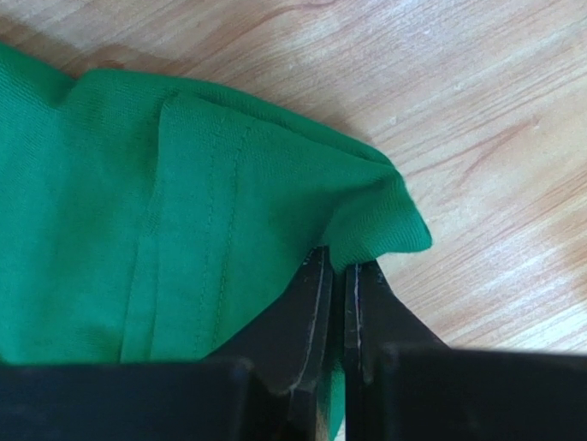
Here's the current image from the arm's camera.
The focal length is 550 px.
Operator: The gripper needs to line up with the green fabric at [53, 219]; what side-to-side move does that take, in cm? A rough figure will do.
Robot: It comes to 8 centimeters left.
